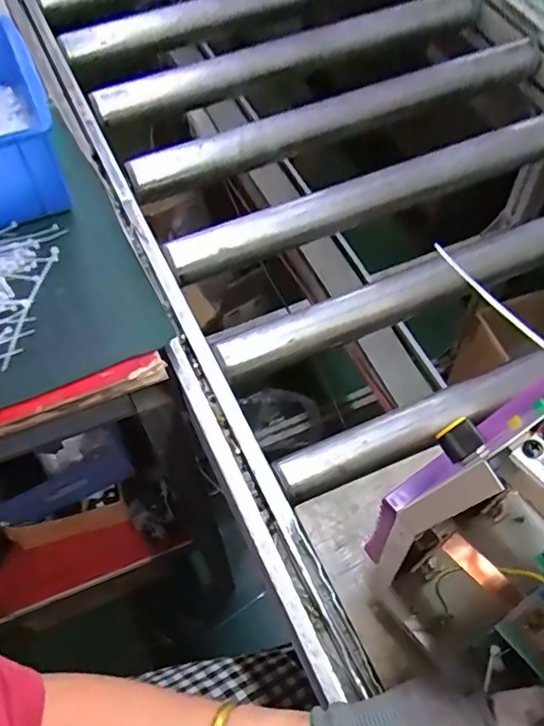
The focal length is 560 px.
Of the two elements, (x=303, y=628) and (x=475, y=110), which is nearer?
(x=303, y=628)

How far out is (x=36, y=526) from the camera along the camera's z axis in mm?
779

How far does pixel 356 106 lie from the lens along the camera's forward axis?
31.69 inches

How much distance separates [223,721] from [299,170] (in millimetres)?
715

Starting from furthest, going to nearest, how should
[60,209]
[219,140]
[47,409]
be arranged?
[219,140] → [60,209] → [47,409]

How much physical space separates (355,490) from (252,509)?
0.289 ft

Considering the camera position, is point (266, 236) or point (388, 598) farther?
point (266, 236)

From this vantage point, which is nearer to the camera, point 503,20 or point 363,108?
point 363,108

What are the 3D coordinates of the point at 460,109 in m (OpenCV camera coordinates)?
(0.270, -0.333, 0.884)

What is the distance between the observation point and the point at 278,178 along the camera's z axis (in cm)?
83.2

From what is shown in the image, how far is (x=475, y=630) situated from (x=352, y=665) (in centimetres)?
9.3

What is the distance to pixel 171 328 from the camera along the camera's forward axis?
559mm

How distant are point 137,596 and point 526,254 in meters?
0.870

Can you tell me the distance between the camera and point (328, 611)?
396mm

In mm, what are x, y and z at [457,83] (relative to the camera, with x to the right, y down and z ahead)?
(252, -351, 849)

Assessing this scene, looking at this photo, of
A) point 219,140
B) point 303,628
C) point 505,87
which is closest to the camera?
point 303,628

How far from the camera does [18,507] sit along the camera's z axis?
2.441 ft

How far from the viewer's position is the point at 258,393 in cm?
110.4

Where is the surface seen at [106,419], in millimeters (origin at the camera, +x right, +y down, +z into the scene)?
(-155, 62, 533)

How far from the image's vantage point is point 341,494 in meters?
0.455

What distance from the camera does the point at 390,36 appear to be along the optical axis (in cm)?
94.6

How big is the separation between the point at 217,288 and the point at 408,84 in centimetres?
49.4

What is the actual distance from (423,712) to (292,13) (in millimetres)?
1007
